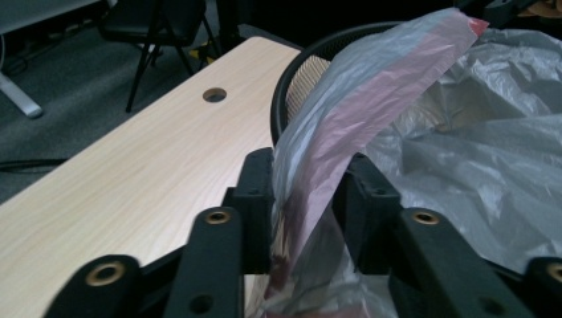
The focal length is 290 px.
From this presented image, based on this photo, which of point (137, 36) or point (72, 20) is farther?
point (72, 20)

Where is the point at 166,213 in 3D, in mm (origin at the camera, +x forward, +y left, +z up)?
(422, 169, -81)

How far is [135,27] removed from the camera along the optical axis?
3.859 ft

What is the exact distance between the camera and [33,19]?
166.6 cm

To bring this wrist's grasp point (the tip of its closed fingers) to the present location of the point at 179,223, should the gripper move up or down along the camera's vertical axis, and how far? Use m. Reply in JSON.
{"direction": "down", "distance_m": 0.085}

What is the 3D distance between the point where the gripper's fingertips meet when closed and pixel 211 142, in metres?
0.424

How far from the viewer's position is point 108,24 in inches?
46.88

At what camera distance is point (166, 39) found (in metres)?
1.171

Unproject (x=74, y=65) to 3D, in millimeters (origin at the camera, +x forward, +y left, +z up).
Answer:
(1743, 1260, 573)

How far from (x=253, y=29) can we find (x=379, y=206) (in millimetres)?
1928

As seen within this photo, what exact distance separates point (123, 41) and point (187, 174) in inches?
41.53

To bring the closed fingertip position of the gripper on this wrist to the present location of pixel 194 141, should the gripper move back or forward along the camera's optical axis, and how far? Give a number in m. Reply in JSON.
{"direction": "forward", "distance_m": 0.403}

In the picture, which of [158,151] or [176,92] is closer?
[158,151]

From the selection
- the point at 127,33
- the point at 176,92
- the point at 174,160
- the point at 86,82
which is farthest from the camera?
the point at 86,82

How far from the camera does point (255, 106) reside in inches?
22.79

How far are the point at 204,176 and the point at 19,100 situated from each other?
1.622 meters

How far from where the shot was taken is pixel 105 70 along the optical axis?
1.712 meters

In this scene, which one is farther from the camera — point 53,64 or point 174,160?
point 53,64

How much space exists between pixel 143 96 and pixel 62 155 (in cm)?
48.4

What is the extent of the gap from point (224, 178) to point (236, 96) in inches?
8.24

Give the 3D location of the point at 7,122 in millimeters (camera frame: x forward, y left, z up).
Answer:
(1423, 1363, 183)

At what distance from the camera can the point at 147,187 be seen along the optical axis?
451 millimetres

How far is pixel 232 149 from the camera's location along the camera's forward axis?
0.506m

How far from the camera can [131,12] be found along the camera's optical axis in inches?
49.07

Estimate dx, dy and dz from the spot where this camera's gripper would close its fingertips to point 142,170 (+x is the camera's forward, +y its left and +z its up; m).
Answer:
(0.360, 0.238, -0.011)

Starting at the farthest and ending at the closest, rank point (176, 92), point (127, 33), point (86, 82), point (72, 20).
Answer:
point (72, 20), point (86, 82), point (127, 33), point (176, 92)

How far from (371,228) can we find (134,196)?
1.452 ft
